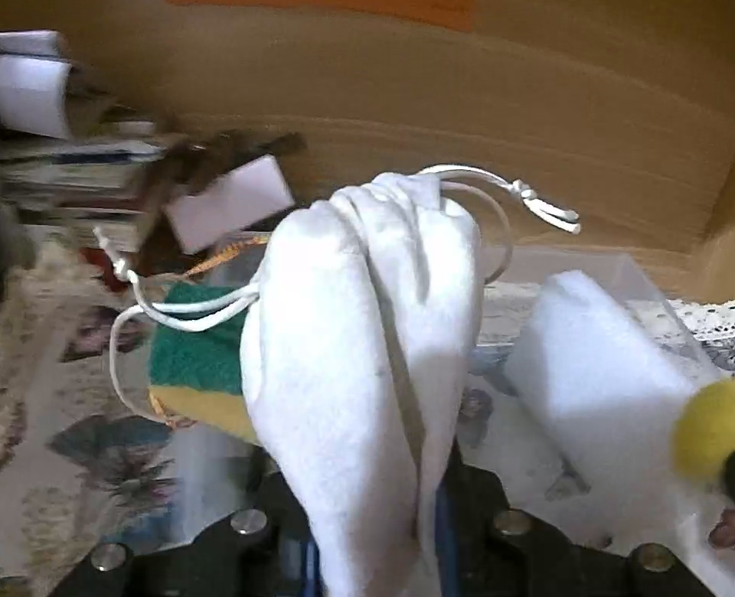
Query: What is the Euclidean distance between the spot at pixel (x=520, y=414) and the spot at pixel (x=407, y=230)? I need it in centimetres.
Result: Roughly 19.6 centimetres.
Query: please estimate depth for the spot at pixel (x=407, y=230)
I need it in centimetres.
Result: Roughly 10.3 centimetres.
Query: Judging from the image, how far is the spot at pixel (x=341, y=99) from the spot at pixel (x=380, y=285)? I need it in centimetres.
Result: Roughly 25.5 centimetres.
